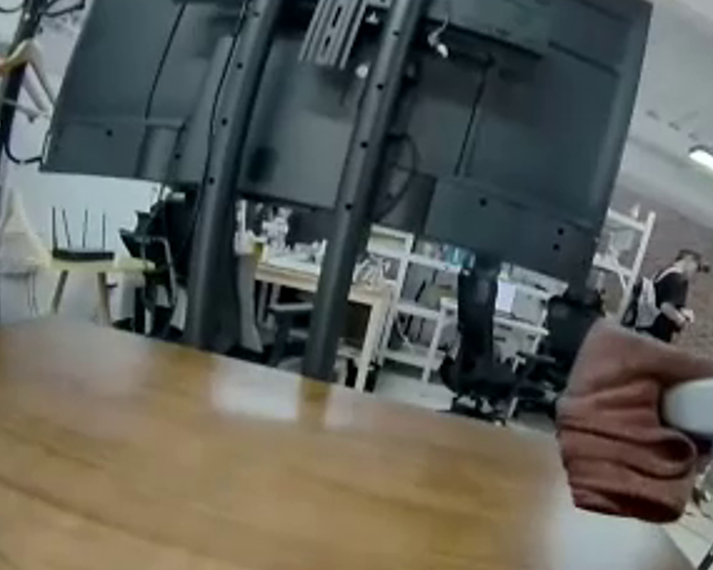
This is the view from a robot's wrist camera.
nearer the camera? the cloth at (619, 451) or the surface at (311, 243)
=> cloth at (619, 451)
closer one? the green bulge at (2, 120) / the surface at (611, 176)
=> not in frame
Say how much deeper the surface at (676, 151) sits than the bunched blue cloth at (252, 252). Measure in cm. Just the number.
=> bunched blue cloth not visible
